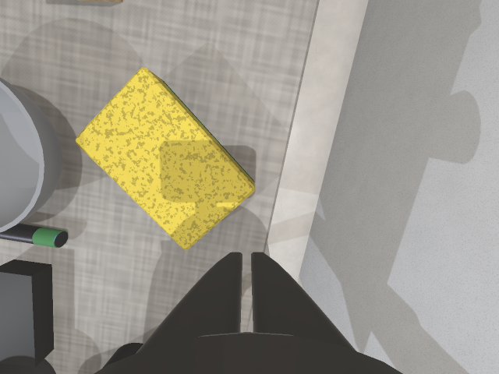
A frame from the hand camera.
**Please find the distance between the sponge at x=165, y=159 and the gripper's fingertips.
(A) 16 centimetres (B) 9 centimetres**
B

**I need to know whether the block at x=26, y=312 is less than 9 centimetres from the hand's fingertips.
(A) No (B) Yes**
A

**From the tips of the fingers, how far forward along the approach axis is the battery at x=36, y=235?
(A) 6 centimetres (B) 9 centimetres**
A

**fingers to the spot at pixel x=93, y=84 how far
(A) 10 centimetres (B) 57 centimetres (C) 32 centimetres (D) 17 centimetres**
D

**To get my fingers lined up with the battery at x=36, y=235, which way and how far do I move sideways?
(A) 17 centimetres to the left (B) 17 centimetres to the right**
A

